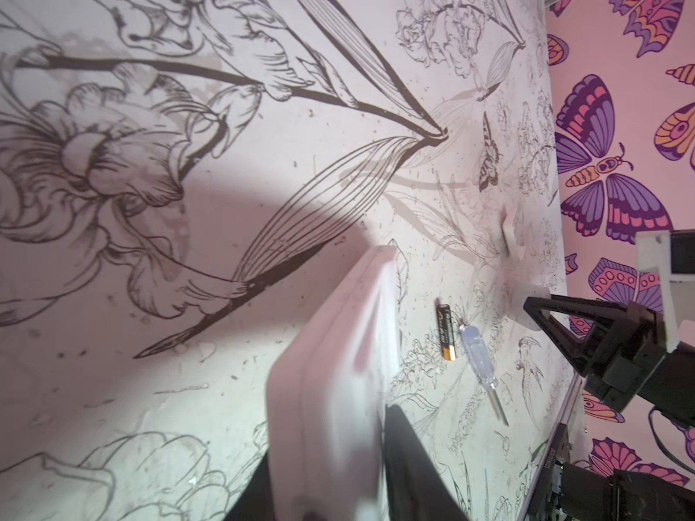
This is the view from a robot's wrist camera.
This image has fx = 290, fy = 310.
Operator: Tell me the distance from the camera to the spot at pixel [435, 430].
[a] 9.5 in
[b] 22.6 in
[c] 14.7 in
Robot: [a] 9.5 in
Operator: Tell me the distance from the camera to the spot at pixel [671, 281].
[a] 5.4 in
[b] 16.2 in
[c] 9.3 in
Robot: [c] 9.3 in
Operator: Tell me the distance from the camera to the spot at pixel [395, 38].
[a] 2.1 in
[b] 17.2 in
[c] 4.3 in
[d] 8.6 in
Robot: [d] 8.6 in
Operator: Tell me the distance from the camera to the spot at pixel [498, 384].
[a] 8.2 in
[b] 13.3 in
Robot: [b] 13.3 in
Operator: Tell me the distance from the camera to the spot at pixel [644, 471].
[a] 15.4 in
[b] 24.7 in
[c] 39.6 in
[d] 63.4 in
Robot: [b] 24.7 in
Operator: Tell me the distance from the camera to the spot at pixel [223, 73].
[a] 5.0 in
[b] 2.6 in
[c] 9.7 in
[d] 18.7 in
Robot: [a] 5.0 in
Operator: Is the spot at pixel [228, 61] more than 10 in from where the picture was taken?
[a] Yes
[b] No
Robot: [b] No
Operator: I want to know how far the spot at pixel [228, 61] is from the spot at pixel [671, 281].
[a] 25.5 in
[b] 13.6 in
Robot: [b] 13.6 in
